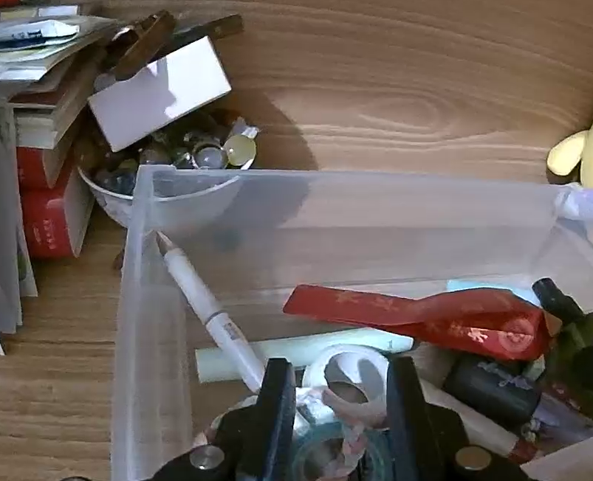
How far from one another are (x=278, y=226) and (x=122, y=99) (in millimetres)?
107

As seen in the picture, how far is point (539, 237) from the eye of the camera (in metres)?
0.276

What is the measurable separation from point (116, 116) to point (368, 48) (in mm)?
179

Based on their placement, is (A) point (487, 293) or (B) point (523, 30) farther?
(B) point (523, 30)

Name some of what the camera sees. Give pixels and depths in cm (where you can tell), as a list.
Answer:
- clear plastic bin [345,191]
- white pen [204,297]: 19.5 cm
- white box [160,91]: 22.2 cm
- red packet [419,319]: 20.2 cm

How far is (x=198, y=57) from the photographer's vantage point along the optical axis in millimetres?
220

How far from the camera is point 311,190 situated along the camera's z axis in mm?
219

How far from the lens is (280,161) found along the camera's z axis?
344mm

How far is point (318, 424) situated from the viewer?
15.8 cm

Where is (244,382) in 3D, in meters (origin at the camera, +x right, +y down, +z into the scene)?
(-0.024, 0.064, 0.197)

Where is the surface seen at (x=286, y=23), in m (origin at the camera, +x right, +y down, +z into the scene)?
(-0.010, -0.145, 0.280)

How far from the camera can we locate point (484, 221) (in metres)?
0.257

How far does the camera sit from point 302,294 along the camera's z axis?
0.234m

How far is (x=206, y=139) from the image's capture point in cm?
25.4

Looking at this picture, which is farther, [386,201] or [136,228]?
[386,201]

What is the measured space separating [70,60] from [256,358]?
16.6 centimetres

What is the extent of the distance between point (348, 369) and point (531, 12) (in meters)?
0.302

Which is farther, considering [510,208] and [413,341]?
[510,208]
